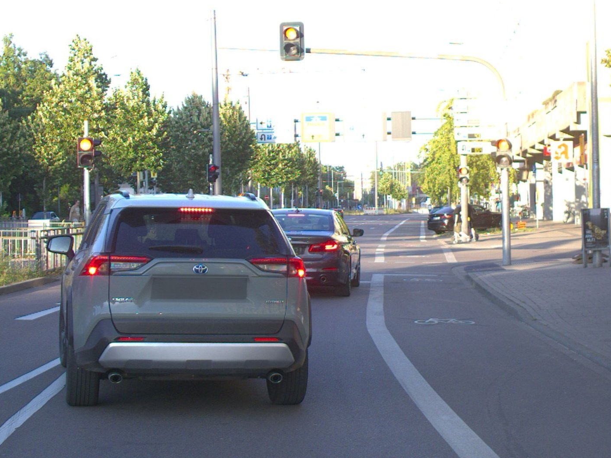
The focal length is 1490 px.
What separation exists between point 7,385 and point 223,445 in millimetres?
3503

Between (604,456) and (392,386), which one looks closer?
(604,456)

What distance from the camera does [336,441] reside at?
10119 mm

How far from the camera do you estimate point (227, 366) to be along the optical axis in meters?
10.5

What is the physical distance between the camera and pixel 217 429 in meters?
10.7

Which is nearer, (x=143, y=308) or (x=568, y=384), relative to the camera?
(x=143, y=308)

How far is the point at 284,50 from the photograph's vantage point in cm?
3701

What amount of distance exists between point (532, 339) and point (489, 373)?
143 inches

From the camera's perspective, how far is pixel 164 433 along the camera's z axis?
34.1 ft

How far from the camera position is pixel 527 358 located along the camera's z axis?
15736mm

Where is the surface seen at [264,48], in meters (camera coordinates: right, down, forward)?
(-1.01, -4.47, 37.03)

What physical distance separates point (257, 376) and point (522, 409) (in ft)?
8.55

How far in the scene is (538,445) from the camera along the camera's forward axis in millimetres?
10116

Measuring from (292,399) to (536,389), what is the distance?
286cm

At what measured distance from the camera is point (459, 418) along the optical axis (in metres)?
11.5

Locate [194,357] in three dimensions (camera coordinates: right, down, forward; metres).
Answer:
(-0.78, 0.90, 10.48)

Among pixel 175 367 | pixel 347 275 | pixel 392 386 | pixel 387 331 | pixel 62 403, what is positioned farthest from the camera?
pixel 347 275

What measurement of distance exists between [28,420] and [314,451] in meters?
2.34

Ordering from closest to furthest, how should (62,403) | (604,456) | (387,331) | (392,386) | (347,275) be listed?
(604,456) < (62,403) < (392,386) < (387,331) < (347,275)

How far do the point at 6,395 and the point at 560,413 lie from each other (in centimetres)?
453

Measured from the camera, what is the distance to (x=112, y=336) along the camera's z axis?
10.4m

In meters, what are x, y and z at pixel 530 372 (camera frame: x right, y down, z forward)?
(2.17, 1.38, 14.44)

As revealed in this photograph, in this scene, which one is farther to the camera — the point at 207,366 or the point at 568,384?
the point at 568,384
